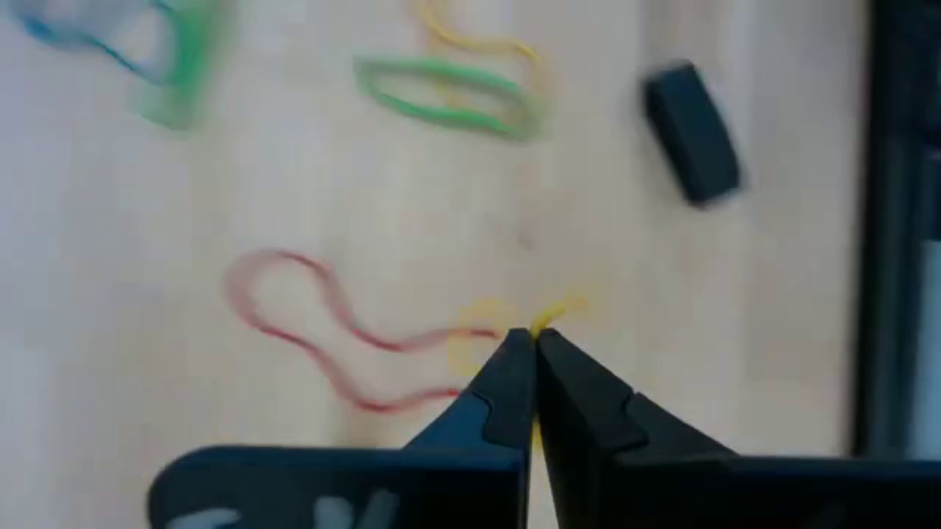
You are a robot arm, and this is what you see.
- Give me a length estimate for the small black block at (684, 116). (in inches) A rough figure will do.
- 2 in.
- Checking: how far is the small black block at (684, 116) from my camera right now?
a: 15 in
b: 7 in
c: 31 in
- b
